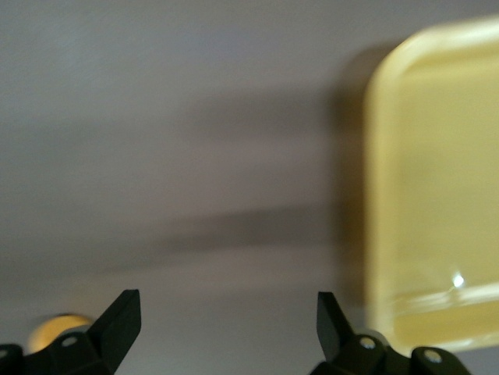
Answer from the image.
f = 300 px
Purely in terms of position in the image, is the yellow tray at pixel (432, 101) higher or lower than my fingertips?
higher
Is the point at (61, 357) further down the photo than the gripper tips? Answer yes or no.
yes
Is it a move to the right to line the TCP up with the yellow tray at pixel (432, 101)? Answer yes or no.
yes
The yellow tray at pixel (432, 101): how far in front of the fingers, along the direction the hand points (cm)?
6.3 cm
